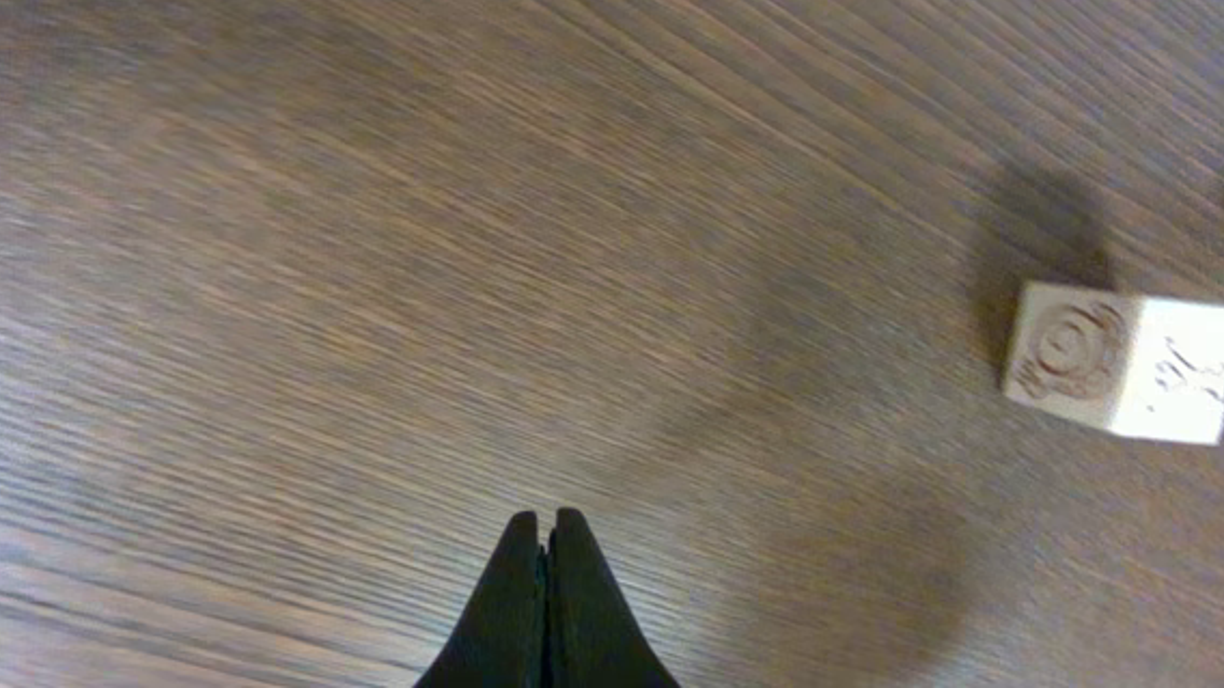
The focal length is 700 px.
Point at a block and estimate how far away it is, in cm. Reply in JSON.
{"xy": [1123, 363], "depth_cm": 15.0}
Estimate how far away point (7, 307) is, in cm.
13.6
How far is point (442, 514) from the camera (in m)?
0.158
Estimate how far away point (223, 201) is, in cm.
14.1
